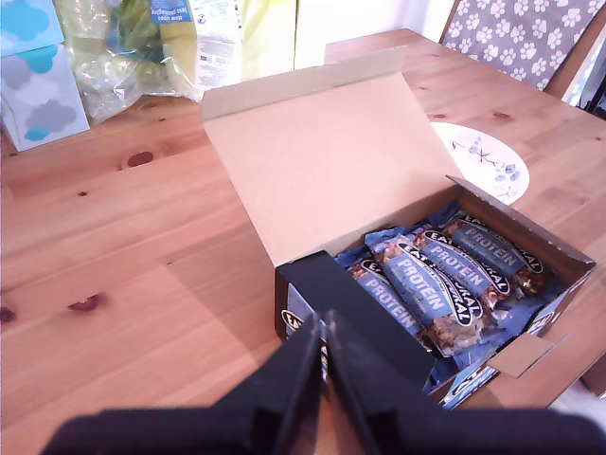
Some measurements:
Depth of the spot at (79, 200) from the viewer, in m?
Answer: The distance between the lens and the spot at (79, 200) is 0.510 metres.
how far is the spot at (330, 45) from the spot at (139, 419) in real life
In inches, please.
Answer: As the crow flies, the spot at (139, 419) to the spot at (330, 45) is 37.6 inches.
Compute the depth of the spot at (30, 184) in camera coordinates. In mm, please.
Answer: The distance between the lens and the spot at (30, 184) is 525 millimetres.
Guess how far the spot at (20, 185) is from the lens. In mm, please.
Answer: The depth of the spot at (20, 185) is 522 millimetres.
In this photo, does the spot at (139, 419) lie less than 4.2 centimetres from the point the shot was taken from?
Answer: no
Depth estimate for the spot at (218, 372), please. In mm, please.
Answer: From where the picture was taken, the spot at (218, 372) is about 365 millimetres away.
